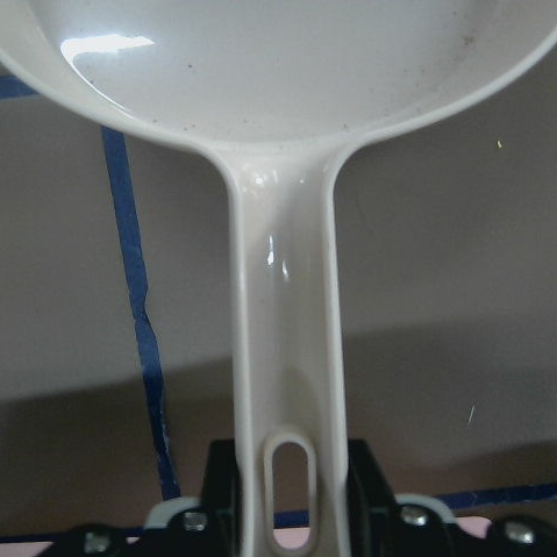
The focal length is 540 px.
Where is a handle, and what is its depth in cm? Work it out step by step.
Pixel: (287, 359)
Opposite edges: (234, 357), (341, 354)
Span in pixels = √((341 − 234)² + (357 − 354)²) = 107 px
True span ≈ 2.9 cm
Distance = focal length × true span / span in pixels = 540 × 2.9 / 107 = 14.6 cm
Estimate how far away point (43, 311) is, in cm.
26.4
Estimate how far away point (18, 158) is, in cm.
24.7
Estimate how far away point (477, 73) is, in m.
0.186
